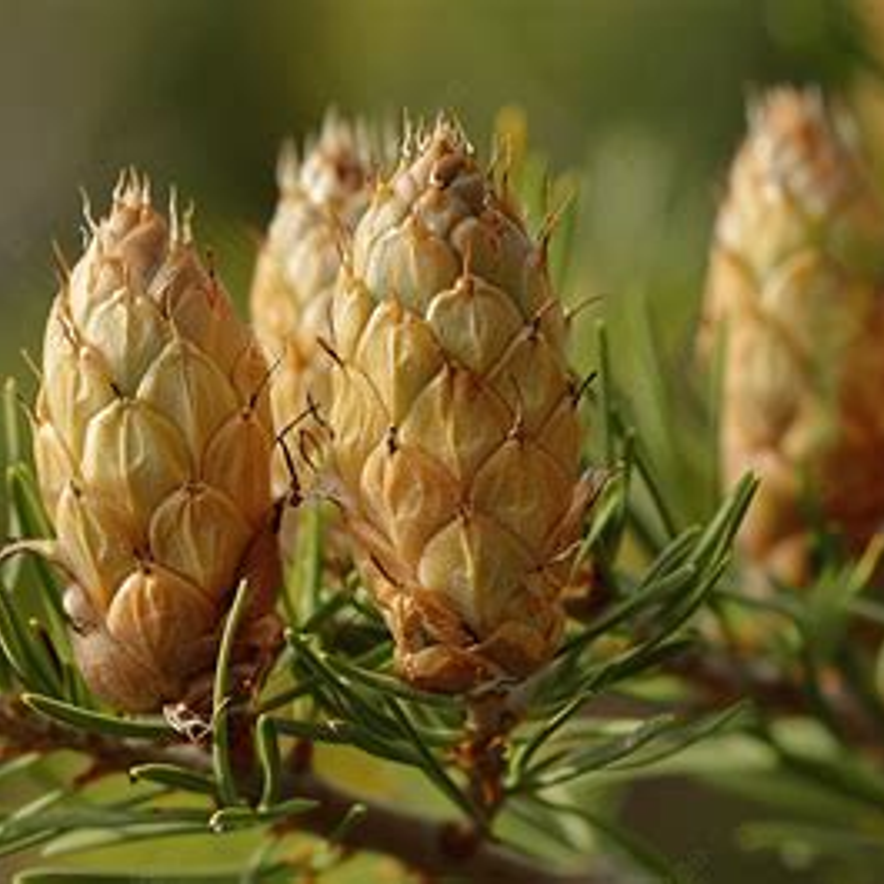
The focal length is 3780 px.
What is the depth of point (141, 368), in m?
0.300
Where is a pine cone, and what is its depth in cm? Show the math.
Location: (455, 421)
Opposite edges: (435, 128), (482, 682)
Apparent size = sqrt((482 - 435)**2 + (682 - 128)**2) = 556 px
Actual size ~ 4.4 cm
Depth = focal length * actual size / apparent size = 3780 * 4.4 / 556 = 29.9 cm
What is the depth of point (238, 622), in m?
0.302
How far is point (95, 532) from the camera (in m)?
0.304
